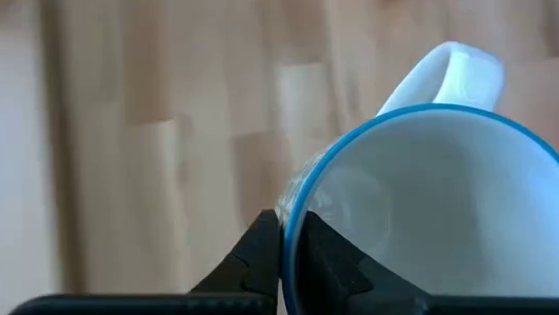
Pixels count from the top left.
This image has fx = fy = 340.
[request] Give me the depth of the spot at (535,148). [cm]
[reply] 10.4 cm.
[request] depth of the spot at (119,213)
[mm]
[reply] 258 mm.
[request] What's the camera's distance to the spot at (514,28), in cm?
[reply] 27.8 cm.
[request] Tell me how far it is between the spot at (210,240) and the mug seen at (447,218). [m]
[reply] 0.180 m.
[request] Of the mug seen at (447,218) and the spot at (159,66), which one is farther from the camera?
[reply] The spot at (159,66).
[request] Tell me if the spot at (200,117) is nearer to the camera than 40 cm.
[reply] Yes.
